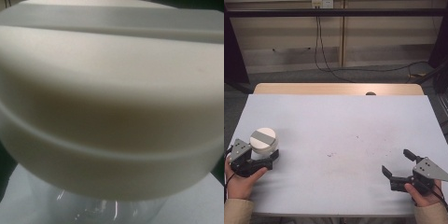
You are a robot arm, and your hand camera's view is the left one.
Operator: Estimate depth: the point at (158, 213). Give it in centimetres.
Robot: 14.1 cm
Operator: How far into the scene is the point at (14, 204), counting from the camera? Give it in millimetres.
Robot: 128 mm
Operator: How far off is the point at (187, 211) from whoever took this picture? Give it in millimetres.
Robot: 146 mm
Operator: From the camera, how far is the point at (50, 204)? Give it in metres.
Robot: 0.131 m
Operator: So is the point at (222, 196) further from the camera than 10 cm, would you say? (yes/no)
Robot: yes
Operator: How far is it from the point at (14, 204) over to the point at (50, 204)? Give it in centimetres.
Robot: 2.4 cm
